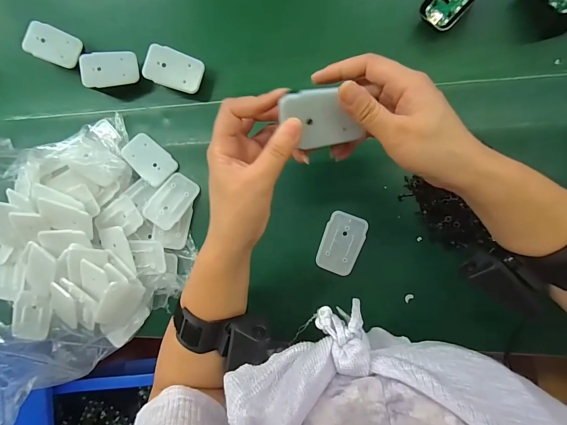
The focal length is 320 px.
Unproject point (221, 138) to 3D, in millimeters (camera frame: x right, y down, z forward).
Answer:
(-48, -57, 247)

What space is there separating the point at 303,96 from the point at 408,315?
0.272m

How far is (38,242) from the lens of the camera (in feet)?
1.269

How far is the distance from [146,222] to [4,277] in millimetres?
211

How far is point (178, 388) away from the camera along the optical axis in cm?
29.3

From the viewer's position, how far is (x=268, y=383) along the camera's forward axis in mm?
242

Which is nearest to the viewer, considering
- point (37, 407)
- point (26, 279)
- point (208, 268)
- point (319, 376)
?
point (319, 376)

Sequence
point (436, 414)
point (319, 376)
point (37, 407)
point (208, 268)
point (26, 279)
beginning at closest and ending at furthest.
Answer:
point (436, 414), point (319, 376), point (208, 268), point (26, 279), point (37, 407)

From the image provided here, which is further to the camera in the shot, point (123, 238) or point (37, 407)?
point (37, 407)

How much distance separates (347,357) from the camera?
0.771ft

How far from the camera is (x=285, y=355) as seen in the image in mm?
263

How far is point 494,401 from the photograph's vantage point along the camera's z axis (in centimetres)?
19.9

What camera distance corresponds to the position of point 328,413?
214mm

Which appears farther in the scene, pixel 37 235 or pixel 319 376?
pixel 37 235

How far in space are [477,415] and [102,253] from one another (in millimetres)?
392

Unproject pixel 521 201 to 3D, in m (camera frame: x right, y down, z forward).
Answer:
(0.164, -0.008, 0.230)

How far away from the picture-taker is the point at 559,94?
35.0 cm

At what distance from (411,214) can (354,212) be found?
0.207 ft

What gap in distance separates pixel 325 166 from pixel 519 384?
0.256m

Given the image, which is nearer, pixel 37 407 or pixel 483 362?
pixel 483 362

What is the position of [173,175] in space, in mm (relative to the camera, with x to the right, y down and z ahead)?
(-141, -46, 404)

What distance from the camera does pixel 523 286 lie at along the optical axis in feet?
0.872

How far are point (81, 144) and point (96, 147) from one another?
0.052 feet
